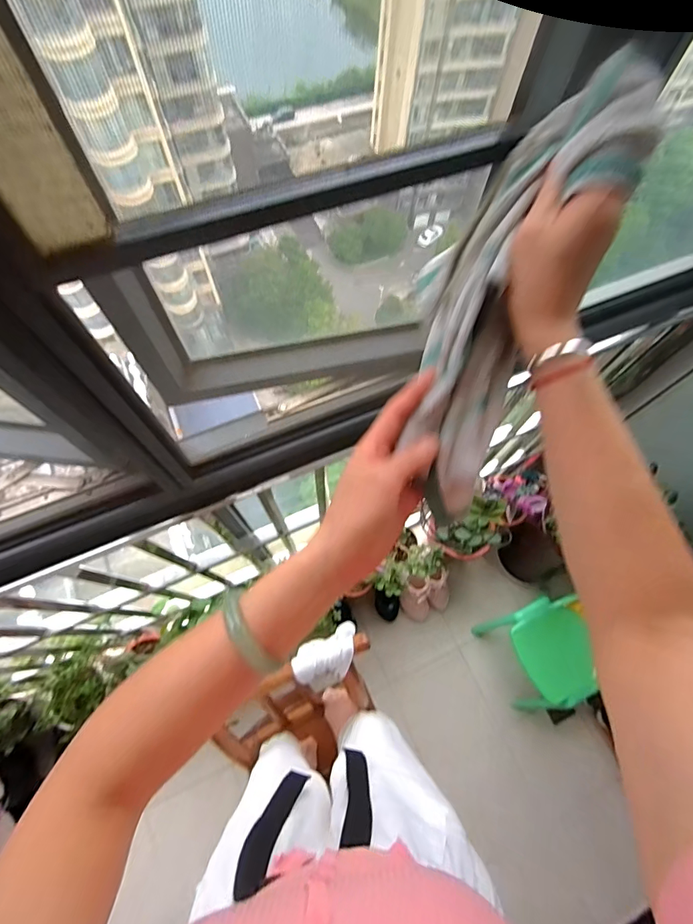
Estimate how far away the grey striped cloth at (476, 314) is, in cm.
31.3
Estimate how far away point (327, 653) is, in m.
0.958
